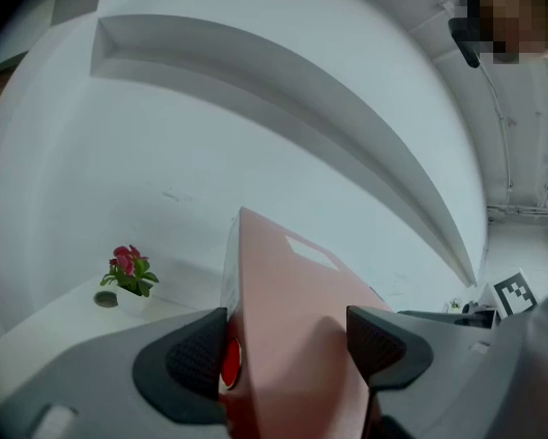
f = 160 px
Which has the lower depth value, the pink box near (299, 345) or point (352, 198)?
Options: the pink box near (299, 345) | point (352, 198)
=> the pink box near (299, 345)
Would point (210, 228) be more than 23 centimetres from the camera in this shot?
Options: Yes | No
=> Yes
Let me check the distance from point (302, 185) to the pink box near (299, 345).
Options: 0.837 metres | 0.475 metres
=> 0.475 metres
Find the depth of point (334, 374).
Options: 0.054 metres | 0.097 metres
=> 0.054 metres
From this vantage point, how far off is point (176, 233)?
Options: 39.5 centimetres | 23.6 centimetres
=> 39.5 centimetres
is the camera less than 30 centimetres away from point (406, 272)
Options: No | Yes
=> No
